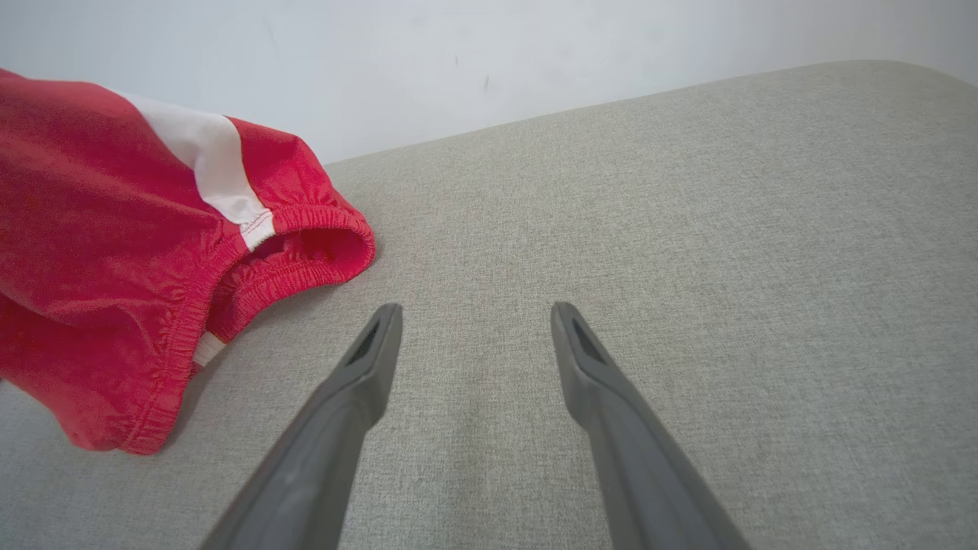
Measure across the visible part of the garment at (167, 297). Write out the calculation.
Physical size ≈ 17.6 cm
Edge pixels: (146, 453), (194, 111)
Size in pixels = √((194 − 146)² + (453 − 111)²) = 345 px
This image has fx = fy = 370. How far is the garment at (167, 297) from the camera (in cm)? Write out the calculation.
Distance from the camera = focal length × physical size / size in pixels = 370 × 17.6 / 345 = 18.9 cm
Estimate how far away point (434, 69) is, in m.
0.49
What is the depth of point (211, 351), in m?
0.22
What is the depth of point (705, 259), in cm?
18.7
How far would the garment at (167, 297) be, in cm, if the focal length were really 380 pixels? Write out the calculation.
Distance from the camera = focal length × physical size / size in pixels = 380 × 17.6 / 345 = 19.4 cm
